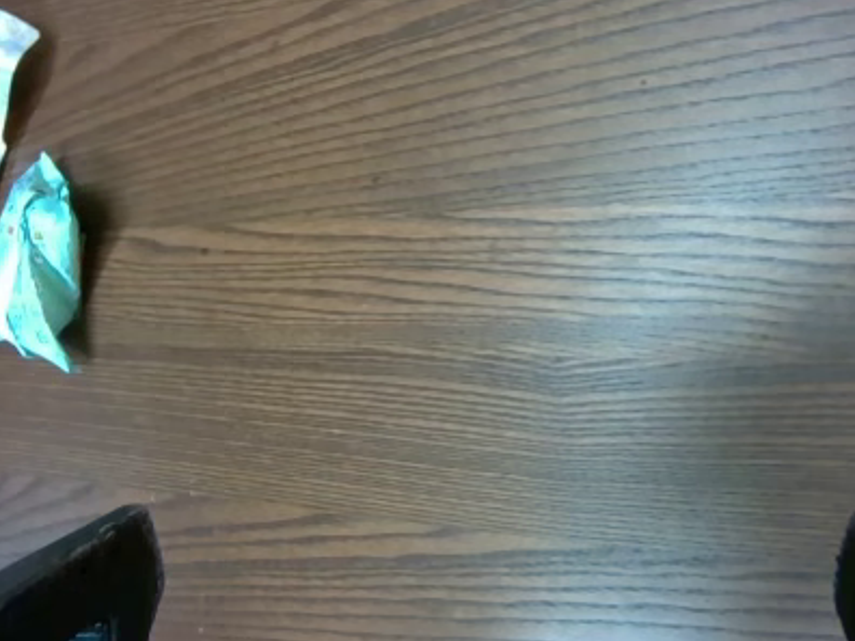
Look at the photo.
How far forward is the green packet, measured from the fingertips along where the gripper points?
Answer:
302mm
What's the sideways correction so the jaws line up with the green packet?
Answer:
286mm left
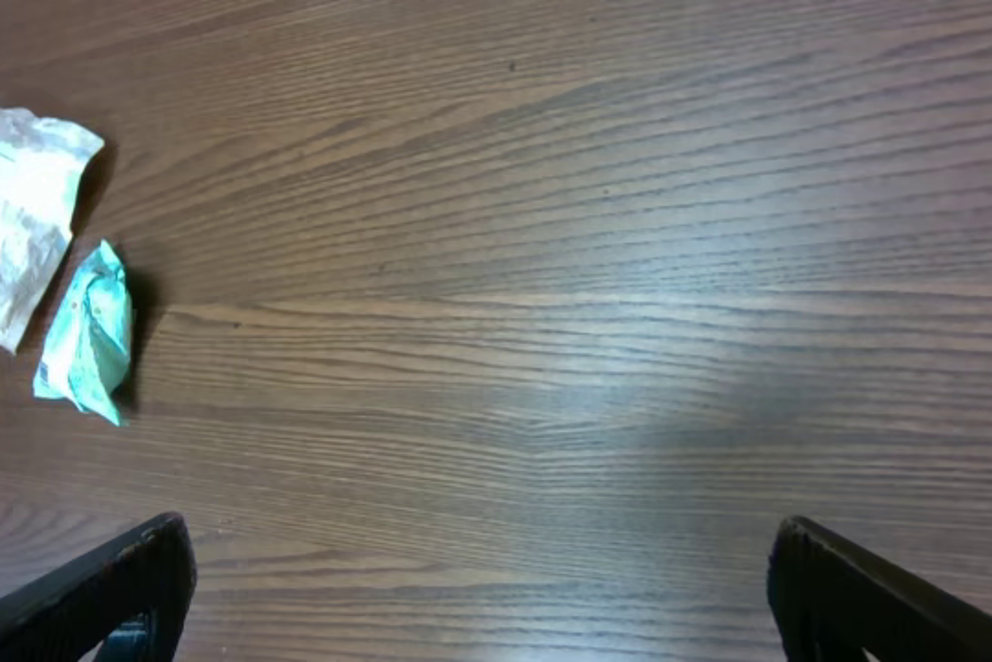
How far forward is the green packet, measured from the fingertips along where the gripper points?
Answer:
296mm
What's the sideways correction so the jaws line up with the green packet?
Answer:
279mm left
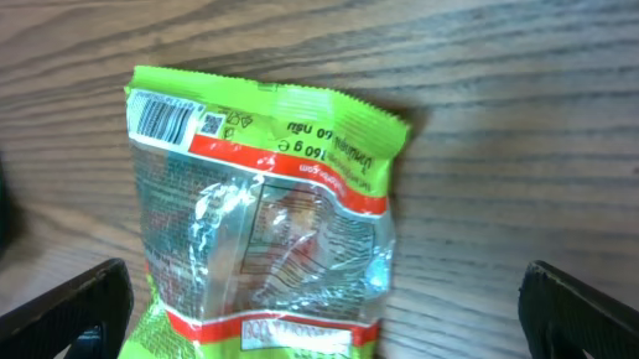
How far forward is the packet @ (261,155), measured from the fingertips along where the gripper points?
Answer:
68mm
What's the sideways correction so the jaws line up with the packet @ (261,155)?
Answer:
24mm left
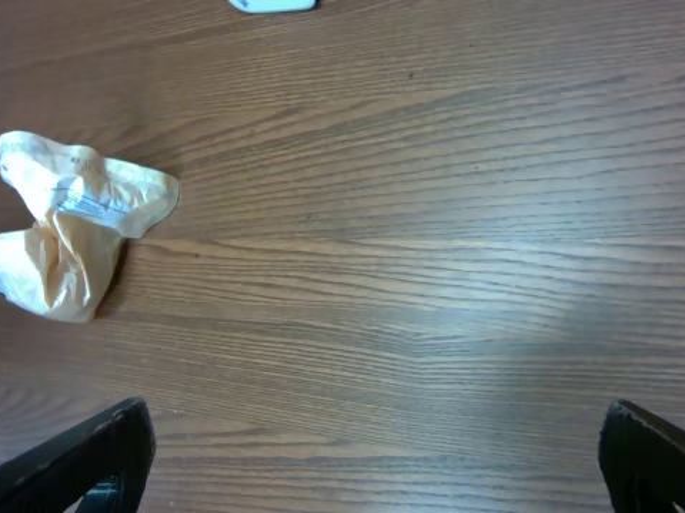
How far forward is the beige bag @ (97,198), measured from the fingertips along where the gripper points?
Answer:
318mm
What's the sideways correction so the jaws line up with the beige bag?
Answer:
247mm left
